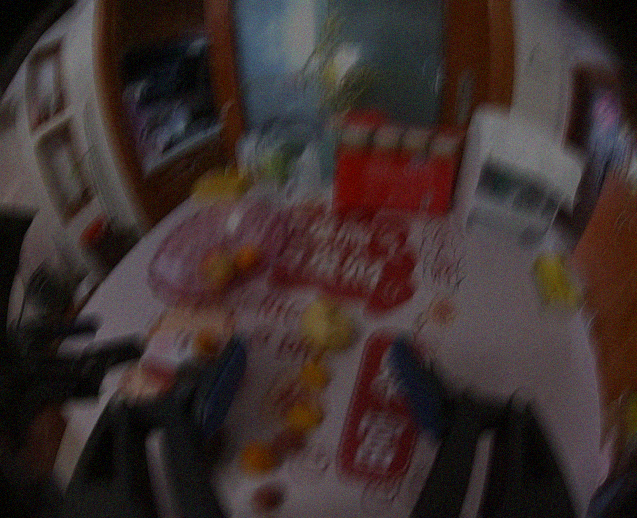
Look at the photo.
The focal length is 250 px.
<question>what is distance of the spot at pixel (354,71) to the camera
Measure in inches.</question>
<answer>18.7</answer>
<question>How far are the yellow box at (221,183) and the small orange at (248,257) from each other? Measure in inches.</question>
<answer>14.2</answer>
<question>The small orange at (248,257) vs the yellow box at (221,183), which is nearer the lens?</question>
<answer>small orange</answer>
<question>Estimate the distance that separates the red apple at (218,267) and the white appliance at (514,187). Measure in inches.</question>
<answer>24.0</answer>
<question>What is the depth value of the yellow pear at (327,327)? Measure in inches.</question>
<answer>11.4</answer>
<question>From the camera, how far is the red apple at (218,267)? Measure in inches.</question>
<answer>14.9</answer>
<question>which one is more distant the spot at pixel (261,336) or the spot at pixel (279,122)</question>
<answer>spot at pixel (279,122)</answer>
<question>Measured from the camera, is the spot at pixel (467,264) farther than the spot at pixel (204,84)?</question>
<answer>no</answer>
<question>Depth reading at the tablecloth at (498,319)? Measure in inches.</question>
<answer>13.2</answer>
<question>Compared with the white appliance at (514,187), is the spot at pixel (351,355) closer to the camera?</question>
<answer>yes</answer>
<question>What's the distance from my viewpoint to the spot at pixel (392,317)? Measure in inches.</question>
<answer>14.2</answer>
